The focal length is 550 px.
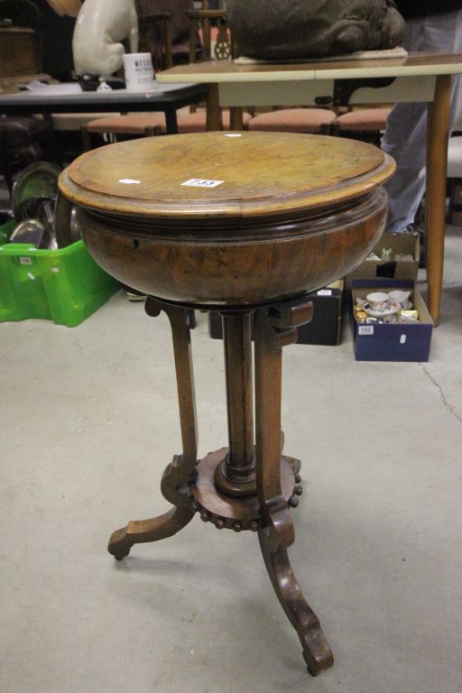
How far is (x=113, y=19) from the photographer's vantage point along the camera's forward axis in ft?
6.75

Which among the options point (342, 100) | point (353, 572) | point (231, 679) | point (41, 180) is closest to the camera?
point (231, 679)

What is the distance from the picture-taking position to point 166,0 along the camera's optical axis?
3299 mm

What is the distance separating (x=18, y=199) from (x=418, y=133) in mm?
1723

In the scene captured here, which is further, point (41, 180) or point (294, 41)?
point (41, 180)

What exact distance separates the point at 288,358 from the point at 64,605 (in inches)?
39.9

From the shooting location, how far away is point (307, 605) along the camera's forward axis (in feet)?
3.03

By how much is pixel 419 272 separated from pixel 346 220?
71.1 inches

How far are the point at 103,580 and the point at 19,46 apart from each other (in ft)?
8.07

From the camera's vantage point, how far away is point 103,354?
1.87 meters

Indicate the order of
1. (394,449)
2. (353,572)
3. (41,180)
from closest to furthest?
(353,572)
(394,449)
(41,180)

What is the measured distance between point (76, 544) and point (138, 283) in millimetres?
721

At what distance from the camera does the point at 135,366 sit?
1.79m

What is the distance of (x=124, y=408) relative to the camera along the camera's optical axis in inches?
62.2

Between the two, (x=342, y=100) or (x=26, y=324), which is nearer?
(x=342, y=100)

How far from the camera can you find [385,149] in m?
2.36

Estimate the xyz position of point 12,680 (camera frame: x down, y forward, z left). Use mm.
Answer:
(560, 915, 367)

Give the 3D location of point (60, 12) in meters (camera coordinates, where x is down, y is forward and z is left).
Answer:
(-1.63, 2.66, 0.83)

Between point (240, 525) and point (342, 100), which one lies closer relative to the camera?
point (240, 525)

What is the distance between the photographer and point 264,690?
0.88m

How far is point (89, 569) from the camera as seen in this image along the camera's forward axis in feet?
3.63

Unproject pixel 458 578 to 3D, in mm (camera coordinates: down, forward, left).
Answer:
(446, 1048, -437)

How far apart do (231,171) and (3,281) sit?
1619 mm
